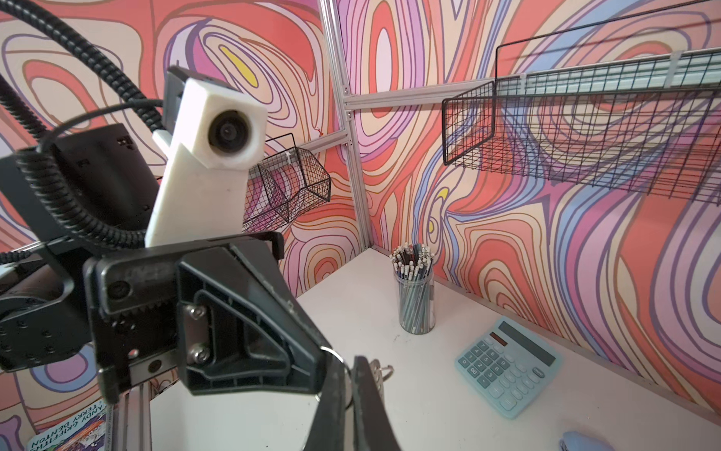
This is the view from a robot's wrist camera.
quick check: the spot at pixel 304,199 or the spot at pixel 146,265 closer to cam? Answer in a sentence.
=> It looks like the spot at pixel 146,265 is nearer.
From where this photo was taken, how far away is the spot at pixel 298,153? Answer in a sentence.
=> The camera is 67.6 cm from the spot at pixel 298,153.
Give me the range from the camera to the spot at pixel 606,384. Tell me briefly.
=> Estimated at 46.7 cm.
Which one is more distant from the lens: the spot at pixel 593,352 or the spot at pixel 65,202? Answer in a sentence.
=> It would be the spot at pixel 593,352.
